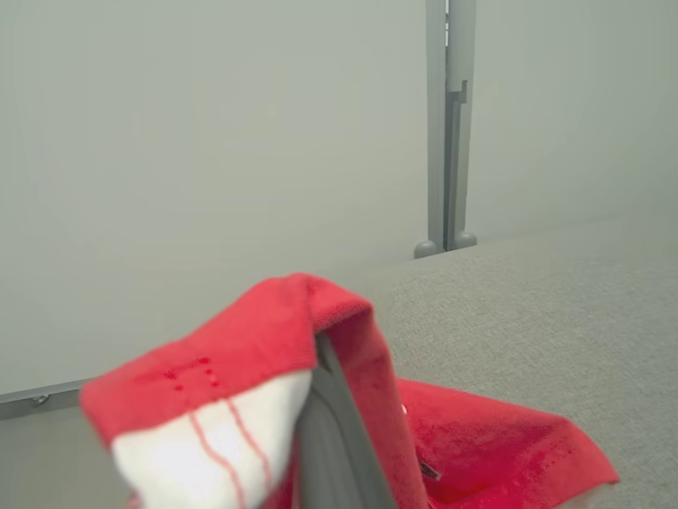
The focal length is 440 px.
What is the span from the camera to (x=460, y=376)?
1.138ft

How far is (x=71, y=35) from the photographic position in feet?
1.829

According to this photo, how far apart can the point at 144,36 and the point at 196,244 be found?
12.80 inches

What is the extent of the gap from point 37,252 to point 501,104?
806 mm

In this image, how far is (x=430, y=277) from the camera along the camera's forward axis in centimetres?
48.3

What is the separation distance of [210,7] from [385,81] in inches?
10.93

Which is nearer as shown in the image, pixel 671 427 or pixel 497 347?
pixel 671 427

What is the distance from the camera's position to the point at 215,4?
0.590 meters

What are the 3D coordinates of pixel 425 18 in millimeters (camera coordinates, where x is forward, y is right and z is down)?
(670, 124, -346)

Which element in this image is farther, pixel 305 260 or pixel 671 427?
pixel 305 260

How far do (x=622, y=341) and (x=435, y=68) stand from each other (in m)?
0.505

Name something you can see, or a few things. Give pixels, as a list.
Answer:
- garment (234, 375)

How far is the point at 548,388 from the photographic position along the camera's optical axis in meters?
0.318

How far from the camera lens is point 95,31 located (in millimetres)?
564

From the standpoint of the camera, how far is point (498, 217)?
0.849m

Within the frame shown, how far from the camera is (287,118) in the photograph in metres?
0.681

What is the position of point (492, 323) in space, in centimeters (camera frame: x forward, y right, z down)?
(39.0, 12.9, 5.9)

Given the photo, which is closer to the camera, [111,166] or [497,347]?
[497,347]
